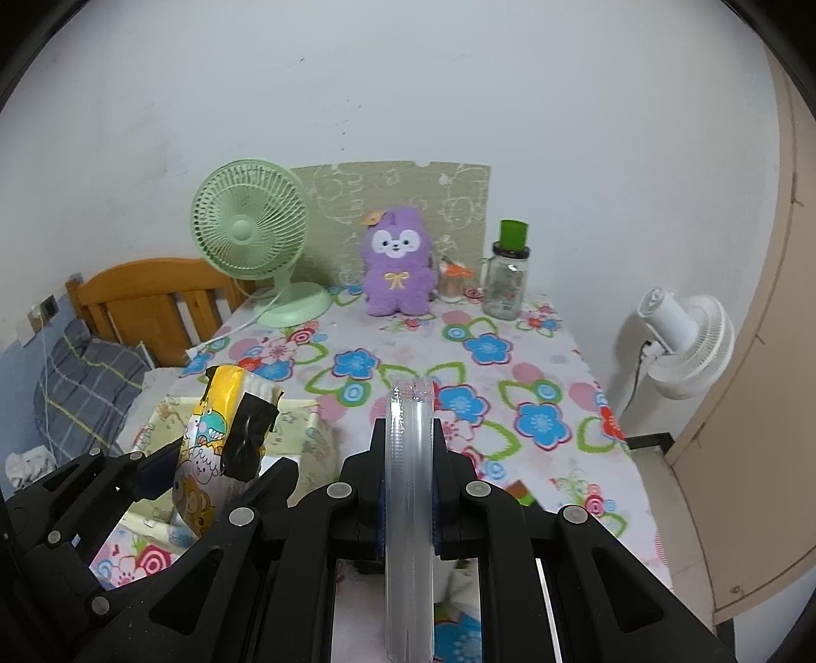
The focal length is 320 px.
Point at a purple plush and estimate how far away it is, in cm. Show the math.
Pixel: (398, 281)
Edges: (364, 263), (428, 260)
Span in the image = sqrt((428 - 364)^2 + (263 - 260)^2) = 64 px
True span ≈ 12.6 cm
Distance from the camera = focal length * true span / span in the image = 320 * 12.6 / 64 = 63.0 cm
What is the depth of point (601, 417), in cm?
38.5
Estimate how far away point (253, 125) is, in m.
0.50
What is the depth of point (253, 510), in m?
0.07
